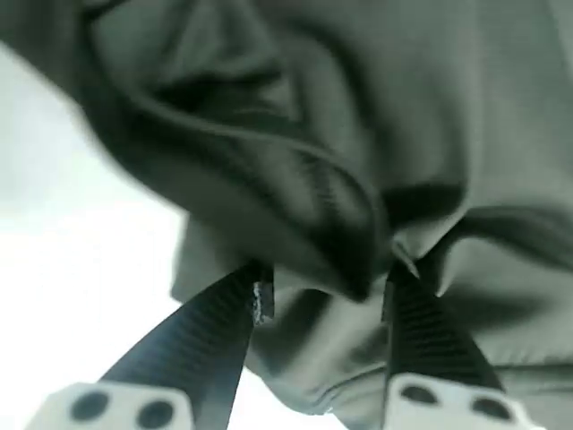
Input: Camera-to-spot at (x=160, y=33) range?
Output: Around 0.107 metres.
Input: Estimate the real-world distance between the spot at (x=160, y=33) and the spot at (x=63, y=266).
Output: Best guess: 0.094 metres.
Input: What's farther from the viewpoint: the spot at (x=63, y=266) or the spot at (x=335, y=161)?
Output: the spot at (x=63, y=266)
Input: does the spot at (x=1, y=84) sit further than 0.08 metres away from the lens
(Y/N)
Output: Y
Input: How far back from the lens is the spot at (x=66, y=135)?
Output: About 0.129 metres.
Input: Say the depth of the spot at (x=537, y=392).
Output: The spot at (x=537, y=392) sits about 0.155 metres away.
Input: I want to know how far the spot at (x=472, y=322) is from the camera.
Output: Its depth is about 0.141 metres.
